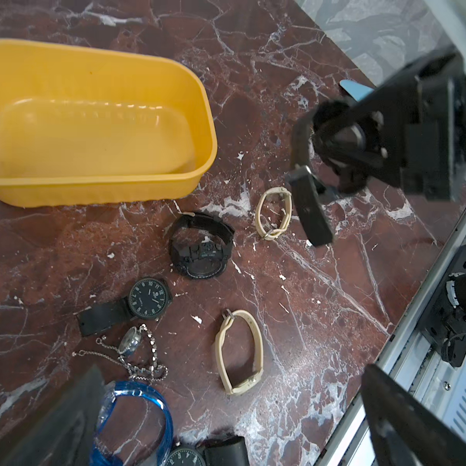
A horizontal scan of the image sees the cream watch near column 233, row 390 before the translucent blue plastic watch near column 117, row 389. At which edge, right or left, does the scan finish? Answer in JSON.
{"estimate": "left"}
Someone faces the lens and wants the translucent blue plastic watch near column 117, row 389. Starting from the cream watch near column 233, row 390, which way should they reach, their right or left? Answer in JSON.
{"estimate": "right"}
